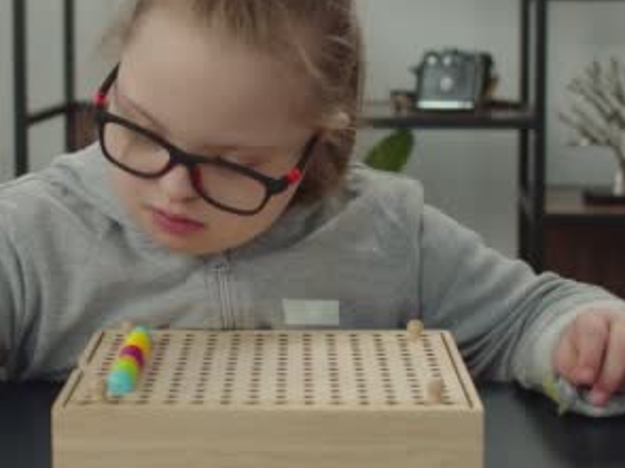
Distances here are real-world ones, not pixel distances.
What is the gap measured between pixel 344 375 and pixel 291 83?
0.29 metres

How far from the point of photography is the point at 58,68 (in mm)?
3074

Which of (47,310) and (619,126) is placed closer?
(47,310)

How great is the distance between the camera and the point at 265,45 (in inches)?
40.0

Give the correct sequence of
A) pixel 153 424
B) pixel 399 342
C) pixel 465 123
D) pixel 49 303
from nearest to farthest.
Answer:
1. pixel 153 424
2. pixel 399 342
3. pixel 49 303
4. pixel 465 123

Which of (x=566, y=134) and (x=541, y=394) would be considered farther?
(x=566, y=134)

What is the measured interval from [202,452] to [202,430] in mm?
10

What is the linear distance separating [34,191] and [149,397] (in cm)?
50

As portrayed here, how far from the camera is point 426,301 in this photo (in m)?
1.26

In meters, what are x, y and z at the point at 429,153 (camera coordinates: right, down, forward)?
(0.24, -0.17, 3.10)

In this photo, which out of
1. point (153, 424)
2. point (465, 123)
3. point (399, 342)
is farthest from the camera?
point (465, 123)

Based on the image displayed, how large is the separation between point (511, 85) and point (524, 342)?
6.79 feet

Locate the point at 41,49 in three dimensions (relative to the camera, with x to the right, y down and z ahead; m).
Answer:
(-0.56, -0.38, 3.06)

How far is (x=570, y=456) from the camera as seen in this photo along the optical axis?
80 cm

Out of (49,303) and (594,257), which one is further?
(594,257)

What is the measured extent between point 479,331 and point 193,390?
0.48 meters

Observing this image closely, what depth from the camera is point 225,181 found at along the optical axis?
99 centimetres

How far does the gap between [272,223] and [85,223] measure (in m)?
0.15

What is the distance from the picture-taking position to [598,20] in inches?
120

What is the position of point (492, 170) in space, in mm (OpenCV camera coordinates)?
(368, -131, 3114)

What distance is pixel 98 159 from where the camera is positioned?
1197 millimetres

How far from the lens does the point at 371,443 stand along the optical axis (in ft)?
2.36

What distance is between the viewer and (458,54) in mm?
2777
